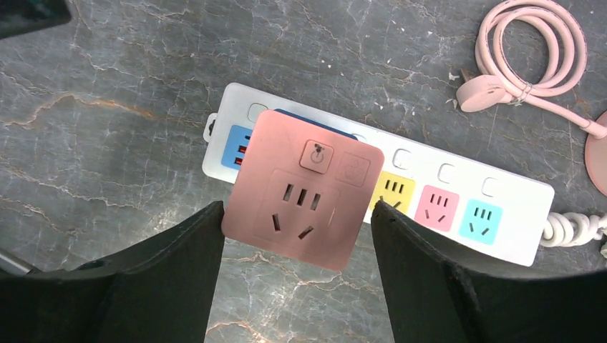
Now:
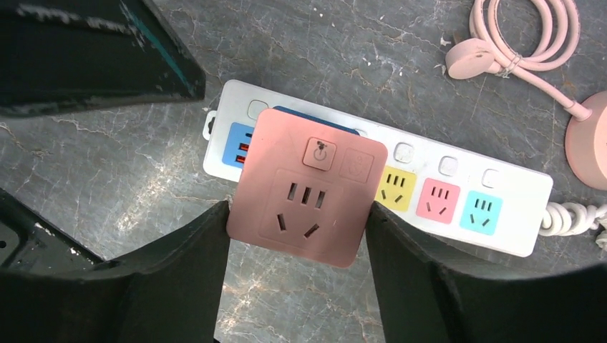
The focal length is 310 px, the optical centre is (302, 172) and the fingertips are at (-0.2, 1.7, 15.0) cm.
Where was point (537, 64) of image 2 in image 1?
[549, 90]
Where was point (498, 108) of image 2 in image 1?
[513, 134]
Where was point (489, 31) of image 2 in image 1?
[497, 62]
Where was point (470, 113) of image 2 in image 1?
[486, 142]
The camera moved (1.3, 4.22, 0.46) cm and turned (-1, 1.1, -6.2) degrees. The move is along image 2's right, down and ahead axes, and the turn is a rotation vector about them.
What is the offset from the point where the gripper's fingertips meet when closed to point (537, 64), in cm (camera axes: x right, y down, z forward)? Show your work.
Same point in image 1: (549, 90)
Lens distortion: small
Without the rotation = (549, 90) rotated by (1, -1.1, 6.2) degrees = (548, 112)
Disparity in y = 112 − 64 = 48 px
Pixels from centre = 112 − 172 = -60 px
Depth = (focal length × move down − pixels from centre × move ahead) / disparity = (310 × 4.22 − (-60) × 0.46) / 48 = (1308.2 − (-27.6)) / 48 = 1335.8 / 48 = 27.8 cm
Right of the camera ≈ 21.4 cm
Down from the camera ≈ -9.8 cm
From the fingertips = (right, down, depth) − fingertips = (21.4, -9.8, 27.8) − (-0.2, 1.7, 15.0) = (21.6, -11.5, 12.8) cm
If I closed now, would that point be between the fingertips? no
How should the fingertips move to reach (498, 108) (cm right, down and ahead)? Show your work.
Same point in image 1: (513, 134)
Lens distortion: small
Without the rotation = (513, 134) rotated by (1, -1.1, 6.2) degrees = (508, 151)
Disparity in y = 151 − 108 = 43 px
Pixels from centre = 151 − 172 = -21 px
Depth = (focal length × move down − pixels from centre × move ahead) / disparity = (310 × 4.22 − (-21) × 0.46) / 43 = (1308.2 − (-9.66)) / 43 = 1317.86 / 43 = 30.6 cm
Right of the camera ≈ 19.6 cm
Down from the camera ≈ -6.4 cm
From the fingertips = (right, down, depth) − fingertips = (19.6, -6.4, 30.6) − (-0.2, 1.7, 15.0) = (19.8, -8.1, 15.6) cm
If I closed now, would that point be between the fingertips? no
